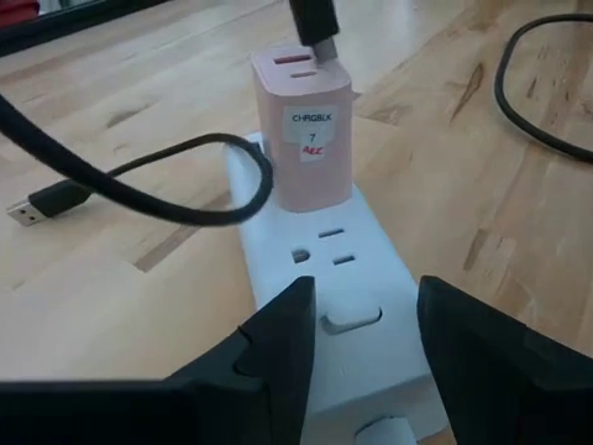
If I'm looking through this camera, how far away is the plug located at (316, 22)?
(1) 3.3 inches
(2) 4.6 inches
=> (2)
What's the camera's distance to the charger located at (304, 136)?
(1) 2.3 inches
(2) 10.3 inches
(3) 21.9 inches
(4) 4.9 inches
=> (4)
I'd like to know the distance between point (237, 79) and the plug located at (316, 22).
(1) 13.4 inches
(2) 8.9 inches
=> (2)
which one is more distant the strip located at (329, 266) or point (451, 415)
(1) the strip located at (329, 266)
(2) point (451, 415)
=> (1)
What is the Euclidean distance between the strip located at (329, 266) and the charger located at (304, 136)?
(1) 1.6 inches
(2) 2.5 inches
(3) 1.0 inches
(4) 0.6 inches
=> (1)
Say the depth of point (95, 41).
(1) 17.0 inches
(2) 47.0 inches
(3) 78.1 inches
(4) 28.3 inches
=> (1)
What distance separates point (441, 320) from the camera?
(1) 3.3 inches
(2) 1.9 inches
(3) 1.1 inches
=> (1)
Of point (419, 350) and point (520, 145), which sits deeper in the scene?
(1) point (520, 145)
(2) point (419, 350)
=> (1)
